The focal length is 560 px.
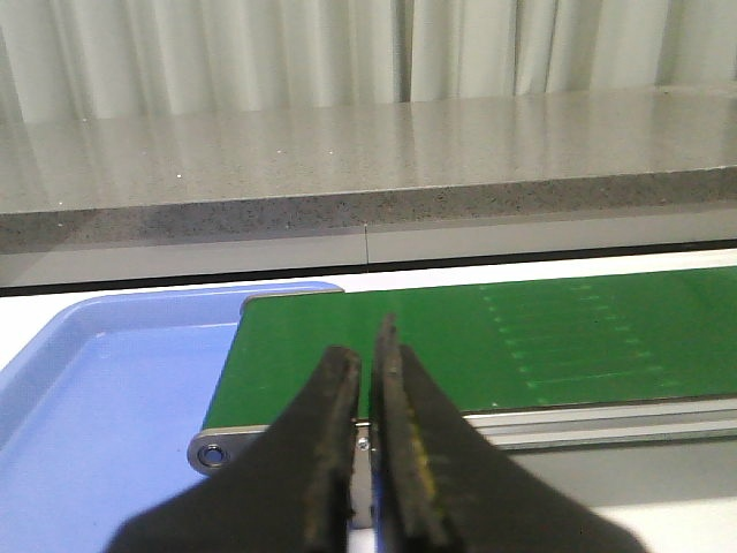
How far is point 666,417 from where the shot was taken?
300 millimetres

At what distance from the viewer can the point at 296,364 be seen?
356 millimetres

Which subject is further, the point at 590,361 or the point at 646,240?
the point at 646,240

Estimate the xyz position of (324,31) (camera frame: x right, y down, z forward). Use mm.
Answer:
(-88, -423, 1097)

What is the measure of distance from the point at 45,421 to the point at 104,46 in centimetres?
90.3

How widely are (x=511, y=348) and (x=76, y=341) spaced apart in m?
0.381

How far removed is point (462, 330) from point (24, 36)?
43.43 inches

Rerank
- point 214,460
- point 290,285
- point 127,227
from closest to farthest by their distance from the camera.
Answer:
point 214,460 < point 290,285 < point 127,227

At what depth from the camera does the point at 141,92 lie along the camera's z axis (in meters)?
1.148

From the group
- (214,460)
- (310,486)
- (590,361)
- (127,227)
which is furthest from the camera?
(127,227)

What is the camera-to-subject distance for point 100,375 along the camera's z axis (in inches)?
18.42

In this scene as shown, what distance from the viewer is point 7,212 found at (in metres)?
0.595

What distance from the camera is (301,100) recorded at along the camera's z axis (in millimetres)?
1158

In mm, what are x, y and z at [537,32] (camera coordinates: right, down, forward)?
(328, -426, 1112)

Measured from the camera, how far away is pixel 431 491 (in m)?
0.068

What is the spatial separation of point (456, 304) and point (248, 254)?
0.295 meters

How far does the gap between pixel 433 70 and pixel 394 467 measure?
44.50 inches

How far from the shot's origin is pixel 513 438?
0.301 meters

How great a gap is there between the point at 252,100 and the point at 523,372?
0.968 meters

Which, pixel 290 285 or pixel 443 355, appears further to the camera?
pixel 290 285

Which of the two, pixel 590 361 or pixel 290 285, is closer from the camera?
pixel 590 361

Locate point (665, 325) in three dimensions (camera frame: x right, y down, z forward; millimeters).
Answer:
(190, 48, 366)

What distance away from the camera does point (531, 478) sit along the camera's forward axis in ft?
0.232
